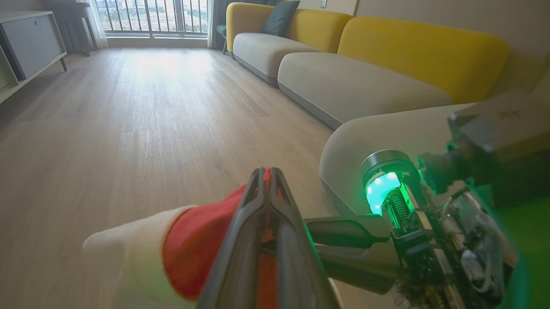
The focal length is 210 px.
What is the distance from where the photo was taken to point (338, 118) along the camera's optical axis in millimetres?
1255

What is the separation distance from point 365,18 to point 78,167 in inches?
83.09

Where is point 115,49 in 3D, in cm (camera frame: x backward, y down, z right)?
(-273.2, -131.2, -209.5)

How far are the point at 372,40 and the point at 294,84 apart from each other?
0.690 meters

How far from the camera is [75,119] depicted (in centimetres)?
120.9

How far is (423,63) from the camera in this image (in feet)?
4.332

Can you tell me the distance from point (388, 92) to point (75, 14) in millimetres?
3307

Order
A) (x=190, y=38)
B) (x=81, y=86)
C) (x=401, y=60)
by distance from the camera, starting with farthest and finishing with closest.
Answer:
(x=190, y=38) > (x=81, y=86) > (x=401, y=60)

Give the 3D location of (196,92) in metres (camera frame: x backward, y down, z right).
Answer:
(-1.731, -0.461, -0.632)

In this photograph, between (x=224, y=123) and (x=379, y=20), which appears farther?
(x=379, y=20)

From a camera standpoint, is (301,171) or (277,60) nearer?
(301,171)

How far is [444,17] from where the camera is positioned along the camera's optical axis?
1408mm

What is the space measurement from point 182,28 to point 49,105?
2.641 metres

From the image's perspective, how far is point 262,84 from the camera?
2.049 metres

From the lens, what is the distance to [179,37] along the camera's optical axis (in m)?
3.204

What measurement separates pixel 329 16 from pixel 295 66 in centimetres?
80.3

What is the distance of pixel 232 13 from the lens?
100.63 inches

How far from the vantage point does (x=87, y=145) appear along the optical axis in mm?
1022

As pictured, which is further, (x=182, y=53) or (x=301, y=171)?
(x=182, y=53)

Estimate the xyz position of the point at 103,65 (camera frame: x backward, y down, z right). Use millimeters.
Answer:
(-2142, -872, -1770)

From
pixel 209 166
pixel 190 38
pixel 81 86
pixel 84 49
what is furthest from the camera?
pixel 190 38

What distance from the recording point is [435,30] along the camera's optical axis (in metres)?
1.268

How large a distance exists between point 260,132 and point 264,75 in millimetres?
966
